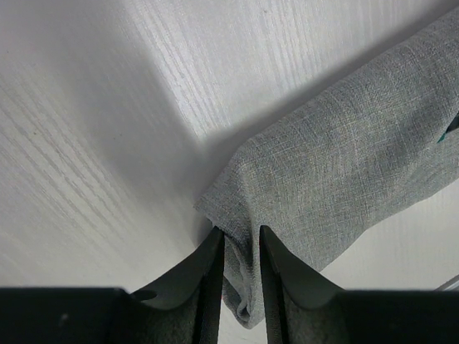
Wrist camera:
Operator: If the gripper were to line up with the fabric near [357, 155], would it shift left or right?
Robot: right
Operator: Teleop check — nudging the hand 2 centimetres forward, would it still be short of the fabric? Yes or no?
Robot: Yes
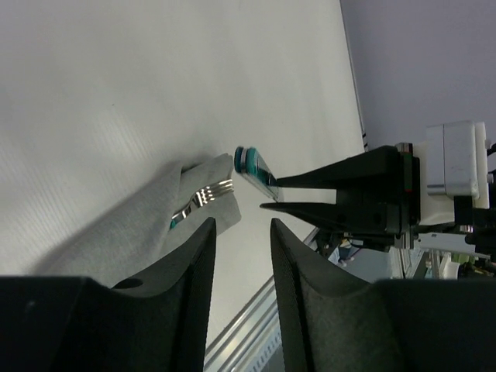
Operator: If the gripper were to line up with the fork, would it shift left or right?
Robot: left
Operator: Teleop check — nudging the hand 8 centimetres forward, would it still be short of the fork? Yes or no?
Robot: Yes
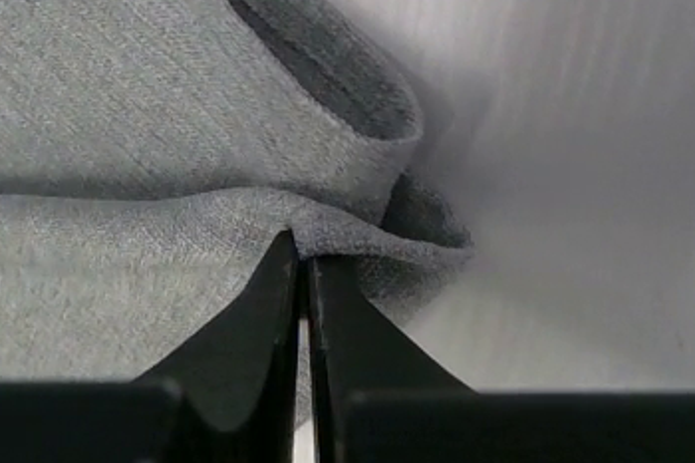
Operator: If the gripper were to line up with the fabric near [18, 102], would it shift left or right?
Robot: left
Operator: Teleop check — nudging the hand 3 centimetres forward, would it still be short of the fabric? Yes or no?
Robot: Yes
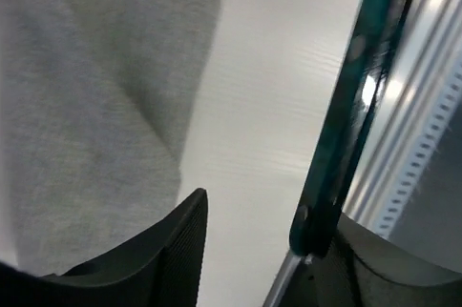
Operator: If the gripper were to line up with the fabric near [106, 7], would it shift left or right?
Robot: left
Operator: Teleop check — nudging the hand 15 centimetres forward, would it still be short of the fabric near [106, 7]? Yes or no?
Robot: No
